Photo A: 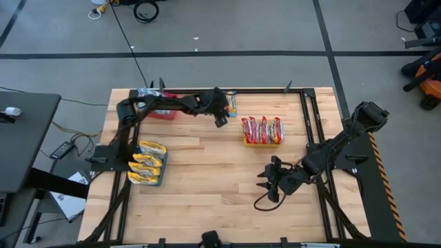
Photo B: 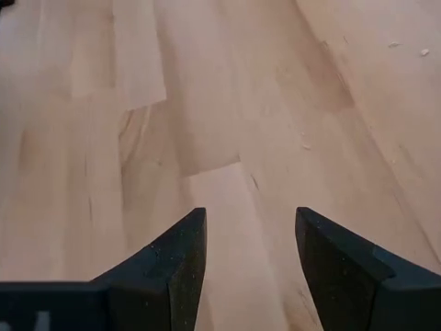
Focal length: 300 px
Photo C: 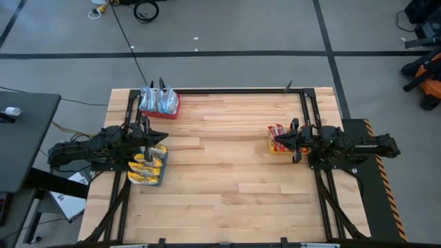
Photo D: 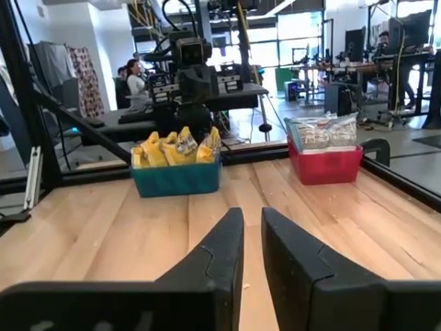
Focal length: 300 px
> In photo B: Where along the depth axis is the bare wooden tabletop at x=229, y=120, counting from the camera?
9.3 in or so.
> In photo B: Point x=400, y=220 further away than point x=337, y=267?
Yes.
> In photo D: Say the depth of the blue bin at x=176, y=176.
I'd say 24.0 in.
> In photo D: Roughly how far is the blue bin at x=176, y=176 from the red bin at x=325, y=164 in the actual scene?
I get 11.9 in.
